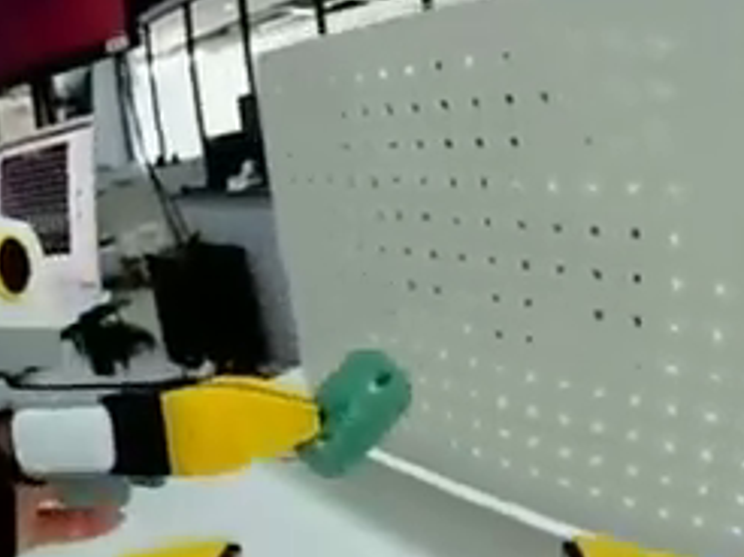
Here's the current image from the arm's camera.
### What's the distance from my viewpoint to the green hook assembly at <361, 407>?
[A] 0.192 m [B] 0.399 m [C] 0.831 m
A

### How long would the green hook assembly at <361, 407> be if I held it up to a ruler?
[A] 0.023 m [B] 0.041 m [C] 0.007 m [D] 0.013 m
B

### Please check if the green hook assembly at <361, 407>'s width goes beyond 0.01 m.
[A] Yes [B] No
A

